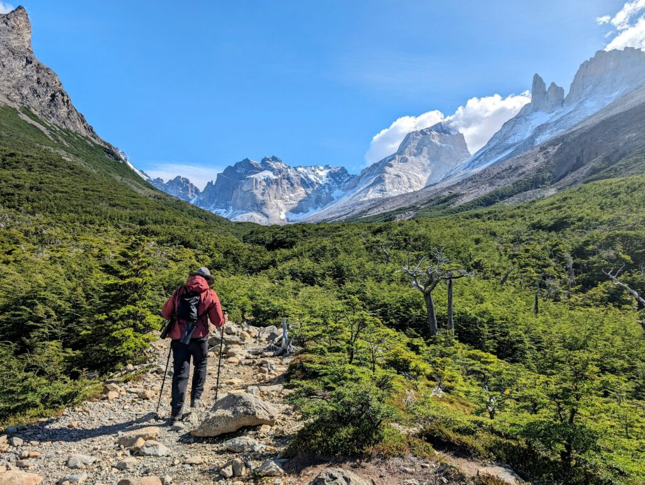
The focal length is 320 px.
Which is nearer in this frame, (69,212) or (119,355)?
(119,355)

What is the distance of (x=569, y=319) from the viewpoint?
19828mm

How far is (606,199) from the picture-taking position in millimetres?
51906

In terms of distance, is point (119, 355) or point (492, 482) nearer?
point (492, 482)

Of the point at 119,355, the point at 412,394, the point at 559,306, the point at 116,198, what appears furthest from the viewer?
the point at 116,198

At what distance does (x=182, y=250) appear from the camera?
40062 millimetres

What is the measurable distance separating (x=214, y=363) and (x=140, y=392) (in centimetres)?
239

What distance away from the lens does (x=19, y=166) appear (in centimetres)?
7044

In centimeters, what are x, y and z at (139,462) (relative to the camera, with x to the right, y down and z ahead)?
(-242, 292, 427)

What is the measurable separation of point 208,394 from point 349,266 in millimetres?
24568

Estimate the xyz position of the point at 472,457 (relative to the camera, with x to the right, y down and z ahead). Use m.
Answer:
(2.16, 3.11, 4.65)

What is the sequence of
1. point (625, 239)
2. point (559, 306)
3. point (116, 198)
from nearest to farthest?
1. point (559, 306)
2. point (625, 239)
3. point (116, 198)

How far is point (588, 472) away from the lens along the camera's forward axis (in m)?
4.25

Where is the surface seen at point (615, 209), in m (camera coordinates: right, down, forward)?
(41.95, -4.70, 46.19)

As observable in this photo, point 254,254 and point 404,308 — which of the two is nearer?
point 404,308

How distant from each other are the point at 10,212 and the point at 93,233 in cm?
1477

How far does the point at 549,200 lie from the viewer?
224ft

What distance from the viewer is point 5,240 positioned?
30.8 metres

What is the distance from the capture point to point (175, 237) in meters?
46.4

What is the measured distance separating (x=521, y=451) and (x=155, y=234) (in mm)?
51668

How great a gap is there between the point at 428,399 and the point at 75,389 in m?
6.82

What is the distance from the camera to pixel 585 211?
161 feet

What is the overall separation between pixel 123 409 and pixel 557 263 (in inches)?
1628
